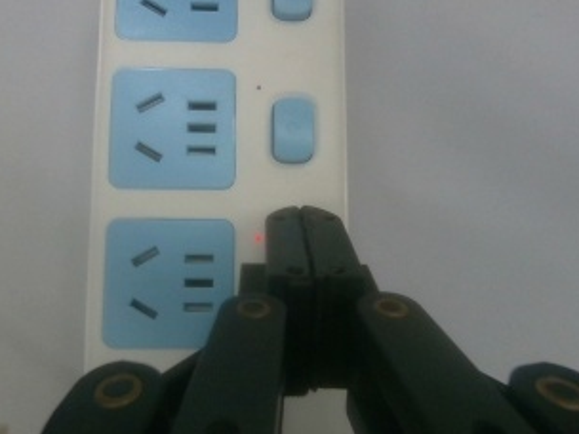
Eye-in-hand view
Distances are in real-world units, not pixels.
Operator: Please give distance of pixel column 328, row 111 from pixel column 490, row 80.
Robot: Somewhere around 3.1 in.
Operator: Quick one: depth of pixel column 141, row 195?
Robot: Maybe 4.3 in.
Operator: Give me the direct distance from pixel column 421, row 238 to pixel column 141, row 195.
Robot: It comes to 3.8 in.
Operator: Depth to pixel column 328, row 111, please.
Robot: The camera is 4.6 in from pixel column 328, row 111.
